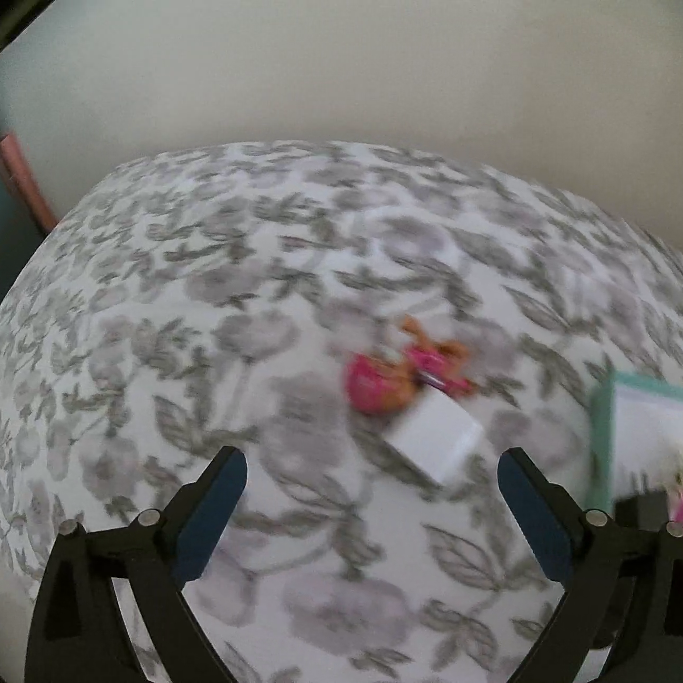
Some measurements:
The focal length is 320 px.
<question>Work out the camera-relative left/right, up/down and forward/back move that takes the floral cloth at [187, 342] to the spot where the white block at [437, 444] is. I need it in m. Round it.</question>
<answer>right 0.18 m, down 0.06 m, back 0.06 m</answer>
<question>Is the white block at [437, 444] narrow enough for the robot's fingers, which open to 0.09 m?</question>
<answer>yes</answer>
